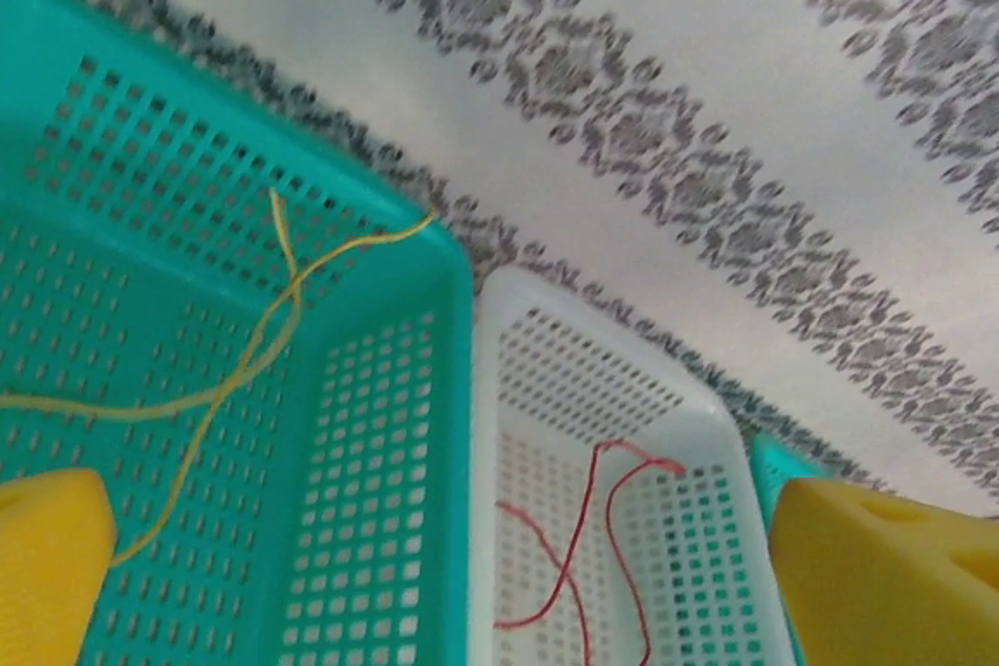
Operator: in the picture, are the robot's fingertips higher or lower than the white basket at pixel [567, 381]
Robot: In the picture, the robot's fingertips appear lower than the white basket at pixel [567, 381].
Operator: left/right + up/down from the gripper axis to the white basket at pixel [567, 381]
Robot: In the gripper's own frame, pointing the fingers straight at the white basket at pixel [567, 381] calls for a shift of 9.0 centimeters to the right and 21.2 centimeters down.
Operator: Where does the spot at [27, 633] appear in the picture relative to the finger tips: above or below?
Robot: The spot at [27, 633] appears below the finger tips in the picture.
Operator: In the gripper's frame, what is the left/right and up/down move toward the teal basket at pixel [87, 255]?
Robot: To center the teal basket at pixel [87, 255] on the tool axis, the gripper moves 17.6 centimeters to the left and 7.4 centimeters down.
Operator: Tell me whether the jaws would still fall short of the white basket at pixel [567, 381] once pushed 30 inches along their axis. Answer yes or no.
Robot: No.
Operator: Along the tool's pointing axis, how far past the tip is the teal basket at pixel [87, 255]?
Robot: It's 23.5 centimeters.
